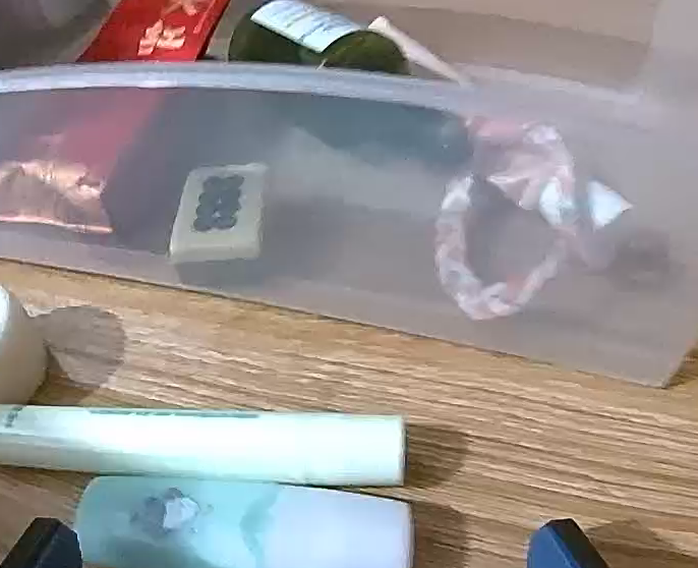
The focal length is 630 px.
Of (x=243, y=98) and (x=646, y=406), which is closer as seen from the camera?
(x=243, y=98)

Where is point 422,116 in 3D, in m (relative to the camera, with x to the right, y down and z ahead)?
(0.013, -0.030, 0.109)

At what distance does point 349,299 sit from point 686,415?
92mm

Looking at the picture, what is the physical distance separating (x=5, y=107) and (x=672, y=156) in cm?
14.3

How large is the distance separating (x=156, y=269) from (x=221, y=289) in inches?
0.78

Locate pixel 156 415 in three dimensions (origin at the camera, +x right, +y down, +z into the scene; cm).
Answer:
(-4.3, 2.9, 13.4)

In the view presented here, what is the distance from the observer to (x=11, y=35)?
21.5 centimetres

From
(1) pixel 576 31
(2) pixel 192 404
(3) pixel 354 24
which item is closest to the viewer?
(2) pixel 192 404

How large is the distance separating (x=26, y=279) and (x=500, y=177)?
153 mm

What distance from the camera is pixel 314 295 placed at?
0.161m

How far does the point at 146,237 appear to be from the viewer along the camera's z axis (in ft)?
0.529

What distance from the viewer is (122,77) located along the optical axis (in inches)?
4.63

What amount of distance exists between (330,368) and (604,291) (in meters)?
0.070

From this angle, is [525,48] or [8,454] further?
[525,48]

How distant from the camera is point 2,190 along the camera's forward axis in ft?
0.523

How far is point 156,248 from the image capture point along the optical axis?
0.537ft

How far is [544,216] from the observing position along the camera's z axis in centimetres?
11.8

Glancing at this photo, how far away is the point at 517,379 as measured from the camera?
5.99 inches

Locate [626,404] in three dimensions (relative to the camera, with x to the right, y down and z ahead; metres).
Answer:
(0.070, 0.028, 0.145)

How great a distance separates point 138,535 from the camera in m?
0.115

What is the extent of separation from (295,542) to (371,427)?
3.0cm

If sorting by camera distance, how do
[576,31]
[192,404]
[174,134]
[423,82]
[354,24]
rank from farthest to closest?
[576,31] → [354,24] → [192,404] → [174,134] → [423,82]

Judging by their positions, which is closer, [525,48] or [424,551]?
[424,551]
